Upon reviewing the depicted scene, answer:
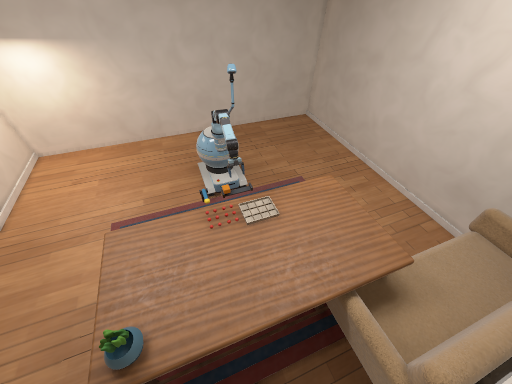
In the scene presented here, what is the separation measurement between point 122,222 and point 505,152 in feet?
12.73

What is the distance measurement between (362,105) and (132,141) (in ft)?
12.37

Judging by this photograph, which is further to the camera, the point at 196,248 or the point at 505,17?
the point at 505,17

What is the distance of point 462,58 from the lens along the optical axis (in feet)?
6.95

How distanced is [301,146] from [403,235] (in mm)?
2030

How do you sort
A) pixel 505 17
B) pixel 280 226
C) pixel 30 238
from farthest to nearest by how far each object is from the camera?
pixel 30 238 > pixel 505 17 > pixel 280 226

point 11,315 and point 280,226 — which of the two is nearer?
point 280,226

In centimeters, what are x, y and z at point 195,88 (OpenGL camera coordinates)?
(-98.5, 168.5, -361.9)

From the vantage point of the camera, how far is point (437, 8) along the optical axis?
2.21 meters

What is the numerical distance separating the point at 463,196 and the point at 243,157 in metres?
2.76

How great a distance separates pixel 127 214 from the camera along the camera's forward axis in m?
2.67

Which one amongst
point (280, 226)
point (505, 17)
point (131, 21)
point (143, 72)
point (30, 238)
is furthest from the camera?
point (143, 72)

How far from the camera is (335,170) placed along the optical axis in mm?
3373

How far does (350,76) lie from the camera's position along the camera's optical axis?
3417 mm

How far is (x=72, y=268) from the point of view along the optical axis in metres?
2.17

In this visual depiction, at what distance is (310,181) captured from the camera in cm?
198.9

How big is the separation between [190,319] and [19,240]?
2502mm

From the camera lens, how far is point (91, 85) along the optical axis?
309.8 centimetres

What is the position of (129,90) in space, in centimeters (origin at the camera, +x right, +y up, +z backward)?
(-188.0, 150.8, -330.2)

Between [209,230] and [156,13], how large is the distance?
3.02 metres

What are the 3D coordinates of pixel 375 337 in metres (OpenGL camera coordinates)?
(0.639, -0.778, -1.189)

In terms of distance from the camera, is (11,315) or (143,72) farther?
(143,72)

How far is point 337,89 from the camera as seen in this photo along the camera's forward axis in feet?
12.27
